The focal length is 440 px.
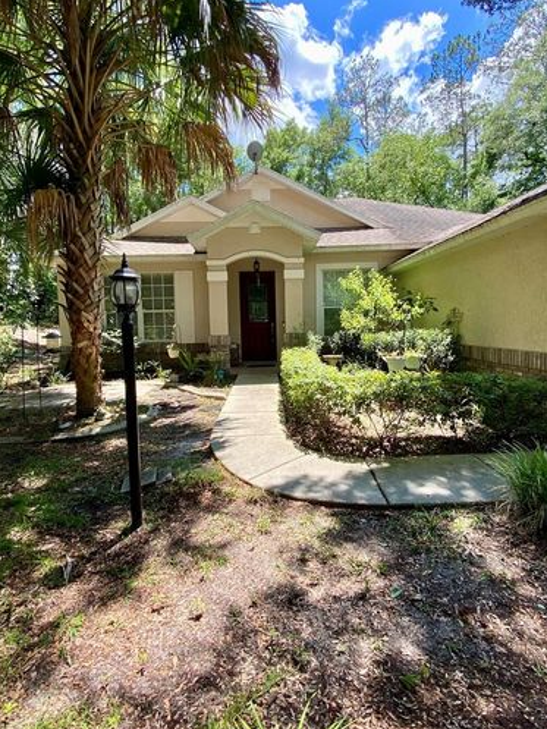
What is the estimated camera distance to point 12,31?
539 cm

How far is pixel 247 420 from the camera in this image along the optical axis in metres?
6.99

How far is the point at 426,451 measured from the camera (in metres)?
5.48

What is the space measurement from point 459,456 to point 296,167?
3049 centimetres

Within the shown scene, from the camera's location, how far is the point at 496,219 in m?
6.97

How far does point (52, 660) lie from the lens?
235 centimetres

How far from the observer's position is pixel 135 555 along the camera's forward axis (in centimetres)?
337

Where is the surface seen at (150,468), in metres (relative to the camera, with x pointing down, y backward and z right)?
(1.18, -5.12, -1.42)

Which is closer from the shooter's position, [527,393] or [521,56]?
[527,393]

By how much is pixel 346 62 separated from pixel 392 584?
113 feet

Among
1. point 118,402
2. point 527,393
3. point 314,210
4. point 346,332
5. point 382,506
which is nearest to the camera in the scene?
point 382,506

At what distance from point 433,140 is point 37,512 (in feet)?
97.7

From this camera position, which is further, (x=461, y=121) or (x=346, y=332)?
(x=461, y=121)

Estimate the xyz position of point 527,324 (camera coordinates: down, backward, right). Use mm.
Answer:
(-659, -7197, 4121)

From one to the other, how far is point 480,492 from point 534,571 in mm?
1222

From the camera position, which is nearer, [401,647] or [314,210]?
[401,647]

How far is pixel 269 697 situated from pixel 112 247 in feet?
38.7

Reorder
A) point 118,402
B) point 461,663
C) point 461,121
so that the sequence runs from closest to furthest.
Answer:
point 461,663
point 118,402
point 461,121

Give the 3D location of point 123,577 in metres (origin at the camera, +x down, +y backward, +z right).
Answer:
(1.45, -3.09, -1.03)

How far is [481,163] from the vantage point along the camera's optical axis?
77.0 feet

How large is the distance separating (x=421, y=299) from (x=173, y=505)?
351 inches

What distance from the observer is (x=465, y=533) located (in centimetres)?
351

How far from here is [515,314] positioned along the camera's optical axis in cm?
756
